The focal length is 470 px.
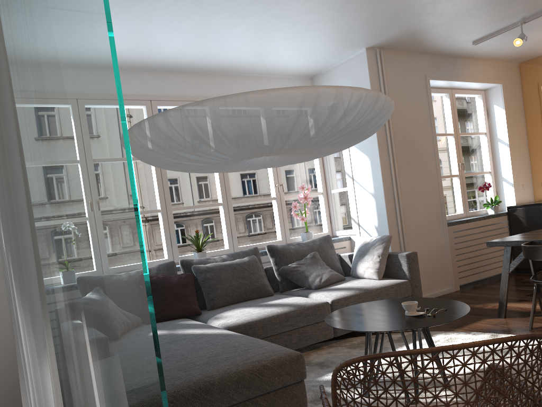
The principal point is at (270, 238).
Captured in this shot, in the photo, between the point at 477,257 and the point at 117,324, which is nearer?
the point at 117,324

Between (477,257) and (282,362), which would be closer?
(282,362)

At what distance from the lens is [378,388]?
287 centimetres

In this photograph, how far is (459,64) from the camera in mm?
5749

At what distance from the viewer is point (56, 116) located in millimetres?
1258

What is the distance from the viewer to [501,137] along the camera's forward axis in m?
6.28

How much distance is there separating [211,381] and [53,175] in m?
1.24

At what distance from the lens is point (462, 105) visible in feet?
162

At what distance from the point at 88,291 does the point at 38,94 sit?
71 cm

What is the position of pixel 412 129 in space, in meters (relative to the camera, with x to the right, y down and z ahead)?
(1.59, -1.23, 5.27)

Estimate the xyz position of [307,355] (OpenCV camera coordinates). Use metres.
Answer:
(0.29, 0.94, 3.76)

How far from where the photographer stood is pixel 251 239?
5408 centimetres

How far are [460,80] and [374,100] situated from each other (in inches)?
167

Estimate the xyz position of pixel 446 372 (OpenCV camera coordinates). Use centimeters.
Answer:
(112, 85, 299)

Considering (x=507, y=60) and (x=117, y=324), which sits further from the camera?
(x=507, y=60)

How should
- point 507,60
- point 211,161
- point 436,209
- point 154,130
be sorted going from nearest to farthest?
point 154,130 → point 211,161 → point 436,209 → point 507,60

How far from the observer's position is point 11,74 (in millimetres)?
2148

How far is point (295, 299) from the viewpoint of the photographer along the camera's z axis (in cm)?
398

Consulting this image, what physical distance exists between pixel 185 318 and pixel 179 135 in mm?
2152

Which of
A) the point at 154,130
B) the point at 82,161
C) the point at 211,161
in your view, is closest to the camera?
the point at 82,161

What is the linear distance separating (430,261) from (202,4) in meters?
3.58

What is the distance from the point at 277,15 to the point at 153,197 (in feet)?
171

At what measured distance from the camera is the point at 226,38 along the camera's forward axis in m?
4.19
